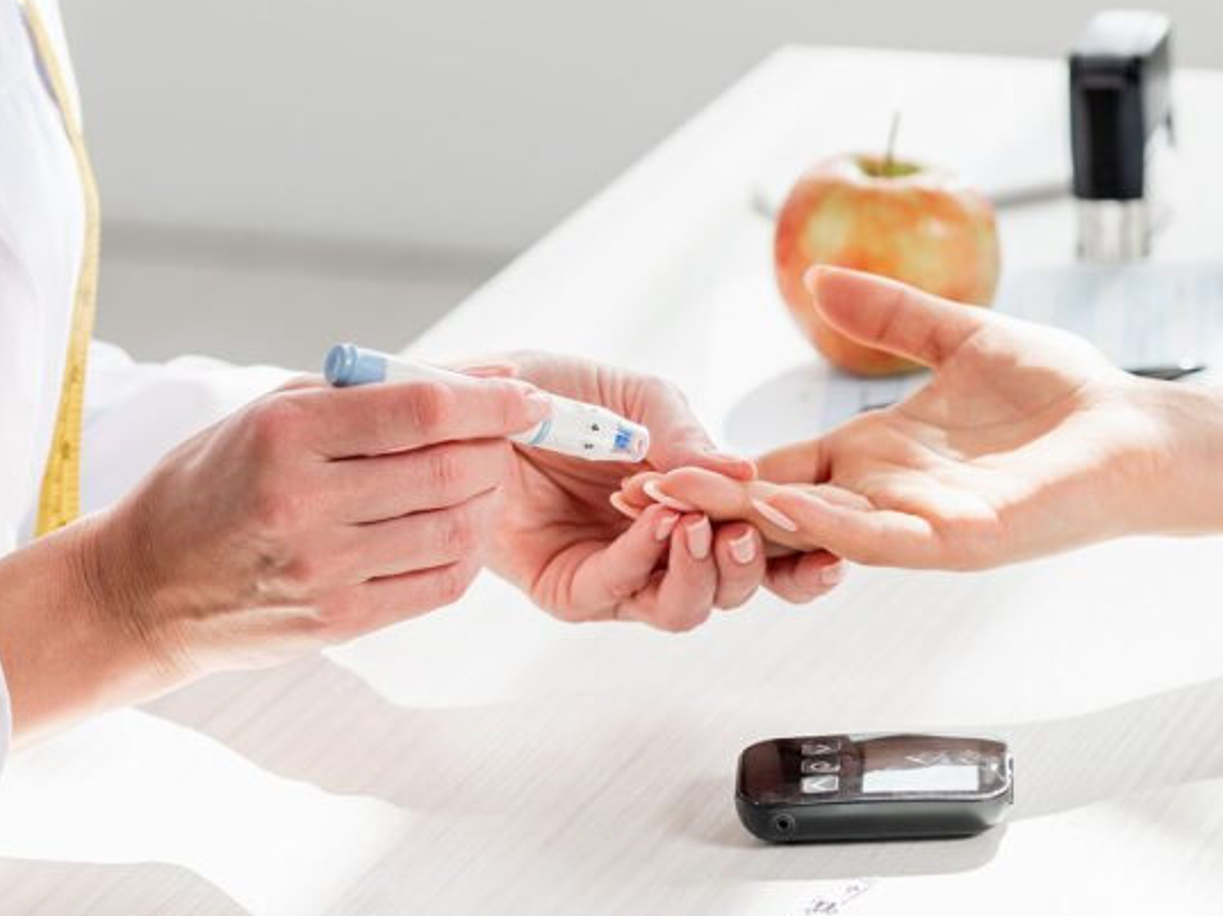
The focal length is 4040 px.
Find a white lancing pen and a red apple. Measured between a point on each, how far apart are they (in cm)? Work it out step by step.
White lancing pen: at (545, 434), depth: about 117.4 cm
Red apple: at (884, 242), depth: about 148.3 cm
Difference across the image: about 10.9 cm
Depth difference = 148.3 - 117.4 = 30.9 cm
Total distance = sqrt(difference across the image^2 + depth difference^2) = sqrt(10.9^2 + 30.9^2) = 32.8 cm
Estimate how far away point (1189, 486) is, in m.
1.278
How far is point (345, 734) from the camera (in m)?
1.216
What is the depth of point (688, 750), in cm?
120.2
